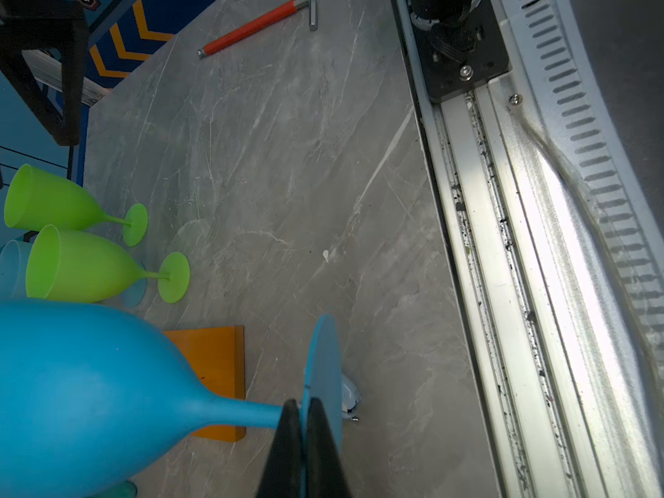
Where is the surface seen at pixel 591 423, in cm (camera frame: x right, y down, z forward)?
(18.5, 11.7, 24.1)

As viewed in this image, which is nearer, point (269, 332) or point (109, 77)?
point (269, 332)

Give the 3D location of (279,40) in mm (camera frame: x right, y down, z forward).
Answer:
(-78, -281, 428)

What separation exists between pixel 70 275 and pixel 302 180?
273 millimetres

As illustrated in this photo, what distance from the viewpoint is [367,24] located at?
368 millimetres

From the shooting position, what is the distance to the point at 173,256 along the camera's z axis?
1.498 feet

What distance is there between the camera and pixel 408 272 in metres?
0.306

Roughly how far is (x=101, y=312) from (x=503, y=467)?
0.985 feet

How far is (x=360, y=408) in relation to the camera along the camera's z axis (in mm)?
306

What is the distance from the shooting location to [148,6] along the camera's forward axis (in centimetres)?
56.3

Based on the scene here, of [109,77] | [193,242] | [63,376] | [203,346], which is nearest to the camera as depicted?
[63,376]

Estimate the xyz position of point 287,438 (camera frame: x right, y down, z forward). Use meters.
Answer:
(-0.011, 0.044, 0.076)

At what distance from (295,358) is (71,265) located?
0.846ft

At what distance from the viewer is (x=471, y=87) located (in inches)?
12.05

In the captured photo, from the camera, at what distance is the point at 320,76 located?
387 mm

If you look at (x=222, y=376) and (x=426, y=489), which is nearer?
(x=426, y=489)

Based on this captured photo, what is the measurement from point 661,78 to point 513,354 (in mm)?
222

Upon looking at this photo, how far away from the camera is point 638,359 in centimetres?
23.5

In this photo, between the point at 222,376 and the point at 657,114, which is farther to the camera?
the point at 222,376

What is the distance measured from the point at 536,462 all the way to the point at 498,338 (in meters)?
0.085

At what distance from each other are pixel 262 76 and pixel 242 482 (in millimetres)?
495

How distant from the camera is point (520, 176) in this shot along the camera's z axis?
27.9 cm

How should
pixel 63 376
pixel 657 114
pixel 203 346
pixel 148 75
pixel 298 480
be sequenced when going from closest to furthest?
pixel 298 480 → pixel 63 376 → pixel 657 114 → pixel 203 346 → pixel 148 75
